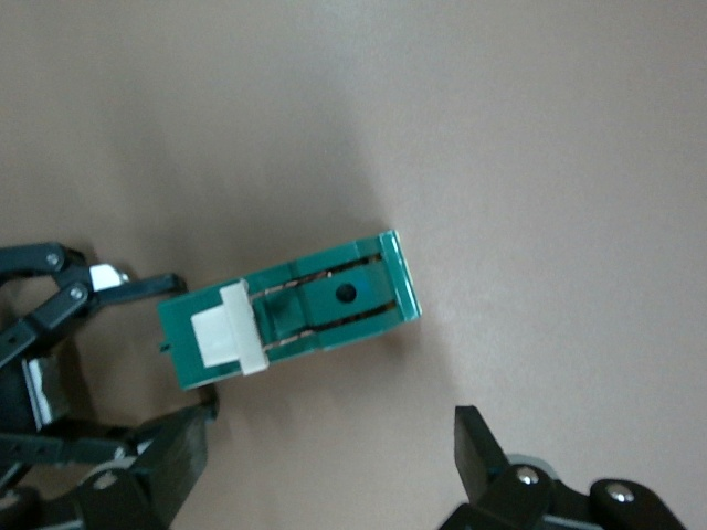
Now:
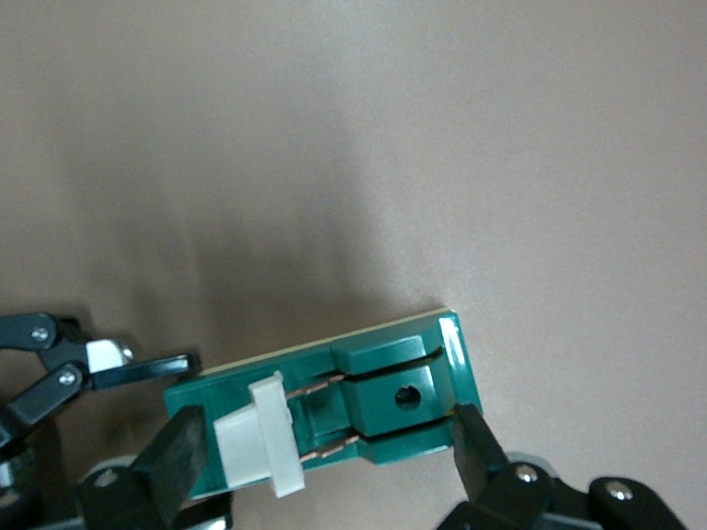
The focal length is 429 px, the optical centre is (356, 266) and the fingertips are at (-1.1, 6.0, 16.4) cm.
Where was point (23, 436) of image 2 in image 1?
[48, 345]
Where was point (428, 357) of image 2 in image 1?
[363, 260]
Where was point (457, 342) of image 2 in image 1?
[395, 253]
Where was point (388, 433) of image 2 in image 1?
[331, 323]
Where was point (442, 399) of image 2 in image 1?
[375, 292]
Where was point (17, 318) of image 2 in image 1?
[33, 247]
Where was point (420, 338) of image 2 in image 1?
[355, 243]
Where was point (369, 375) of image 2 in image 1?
[314, 277]
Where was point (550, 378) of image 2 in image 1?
[488, 289]
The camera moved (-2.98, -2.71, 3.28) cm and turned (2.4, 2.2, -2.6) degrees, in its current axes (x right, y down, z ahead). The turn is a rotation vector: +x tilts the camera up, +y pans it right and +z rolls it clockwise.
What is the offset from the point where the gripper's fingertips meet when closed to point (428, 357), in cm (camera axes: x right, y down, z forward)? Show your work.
In image 1: (363, 260)
Lens distortion: small
With the camera's turn undone = (363, 260) rotated by (-2.4, -2.2, 2.6) degrees = (346, 278)
Disparity in x = 346 - 428 = -82 px
Pixels from centre = 346 - 356 = -10 px
Depth = (focal length * move right - pixels from centre * move ahead) / disparity = (429 * (-2.98) - (-10) * 3.28) / (-82) = (-1278.42 - (-32.8)) / (-82) = -1245.62 / (-82) = 15.2 cm
Right of the camera = (x - centre x) * depth / focal length = (428 - 356) * 15.2 / 429 = 2.6 cm
Down from the camera = (y - centre y) * depth / focal length = (357 - 266) * 15.2 / 429 = 3.2 cm
From the fingertips = (right, down, depth) - fingertips = (2.6, 3.2, 15.2) - (-1.1, 6.0, 16.4) = (3.7, -2.8, -1.2) cm
Between the fingers? no
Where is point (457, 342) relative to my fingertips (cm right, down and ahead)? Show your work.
In image 1: (395, 253)
Lens distortion: small
With the camera's turn undone = (395, 253) rotated by (-2.4, -2.2, 2.6) degrees = (379, 272)
Disparity in x = 379 - 457 = -78 px
Pixels from centre = 379 - 356 = 23 px
Depth = (focal length * move right - pixels from centre * move ahead) / disparity = (429 * (-2.98) - 23 * 3.28) / (-78) = (-1278.42 - 75.44) / (-78) = -1353.86 / (-78) = 17.4 cm
Right of the camera = (x - centre x) * depth / focal length = (457 - 356) * 17.4 / 429 = 4.1 cm
Down from the camera = (y - centre y) * depth / focal length = (342 - 266) * 17.4 / 429 = 3.1 cm
From the fingertips = (right, down, depth) - fingertips = (4.1, 3.1, 17.4) - (-1.1, 6.0, 16.4) = (5.2, -2.9, 1.0) cm
Between the fingers? no
